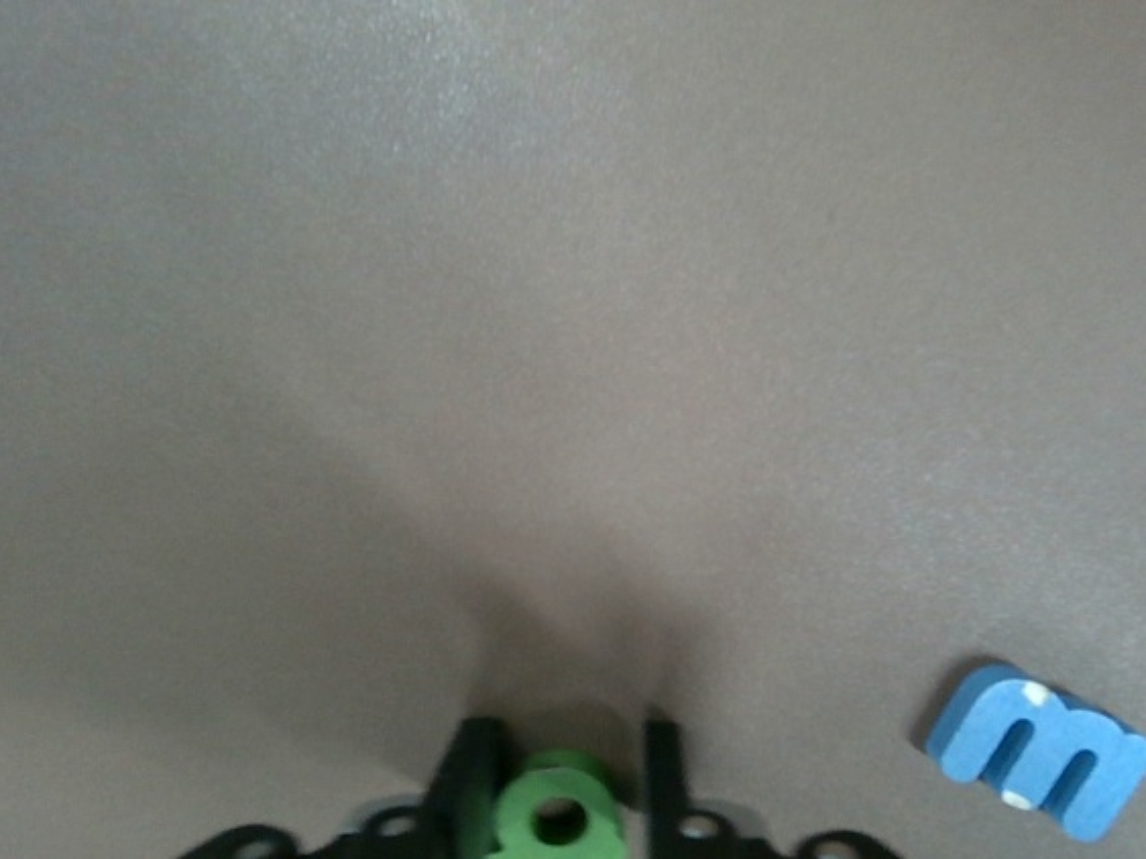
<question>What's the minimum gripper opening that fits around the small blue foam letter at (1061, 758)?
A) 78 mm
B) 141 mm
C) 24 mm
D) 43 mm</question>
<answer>C</answer>
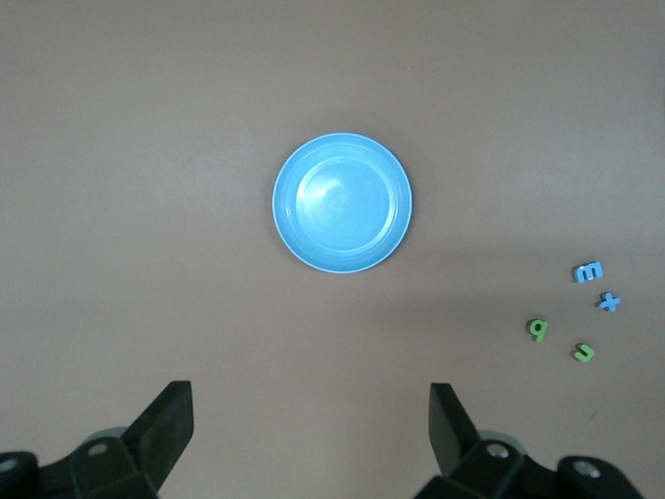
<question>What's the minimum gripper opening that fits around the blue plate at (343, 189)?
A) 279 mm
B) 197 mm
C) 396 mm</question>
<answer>B</answer>
